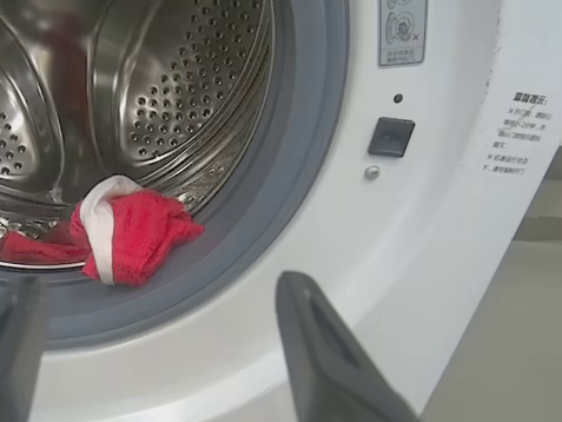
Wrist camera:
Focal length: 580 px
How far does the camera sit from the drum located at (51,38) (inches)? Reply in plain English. About 23.5 in.
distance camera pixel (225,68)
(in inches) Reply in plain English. Around 26.0 in.
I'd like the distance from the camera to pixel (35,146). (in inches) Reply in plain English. 25.7 in.
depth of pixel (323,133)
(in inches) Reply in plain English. 13.2 in from the camera.
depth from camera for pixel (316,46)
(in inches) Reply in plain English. The camera is 12.2 in from pixel (316,46).
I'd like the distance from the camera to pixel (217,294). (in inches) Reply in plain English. I'd say 14.7 in.
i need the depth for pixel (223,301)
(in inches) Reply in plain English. Roughly 14.8 in from the viewpoint.
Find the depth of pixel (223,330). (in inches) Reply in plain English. I'd say 15.2 in.
